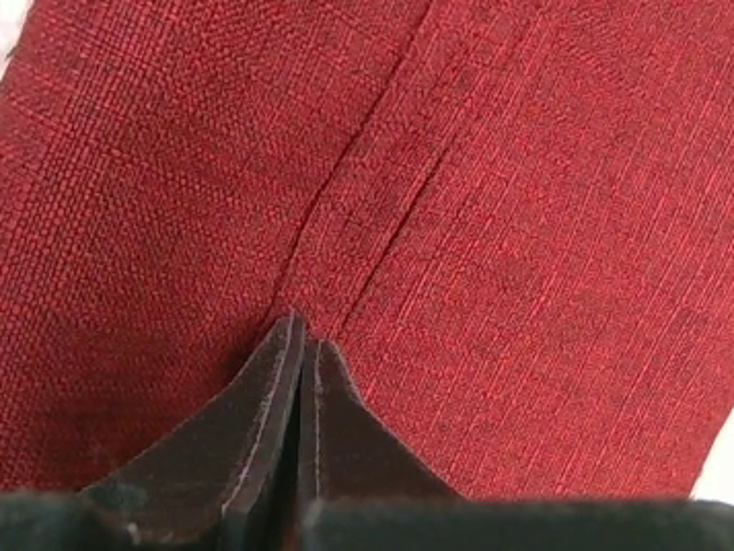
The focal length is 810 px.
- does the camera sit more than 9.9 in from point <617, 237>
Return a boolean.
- false
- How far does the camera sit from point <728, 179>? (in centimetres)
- It's roughly 17.7 cm from the lens.
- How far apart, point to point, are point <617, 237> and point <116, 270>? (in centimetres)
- 10.4 cm or so.
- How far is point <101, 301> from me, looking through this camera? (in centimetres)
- 13.1 cm from the camera.
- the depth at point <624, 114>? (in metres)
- It's roughly 0.166 m from the lens.
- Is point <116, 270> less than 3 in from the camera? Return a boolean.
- false
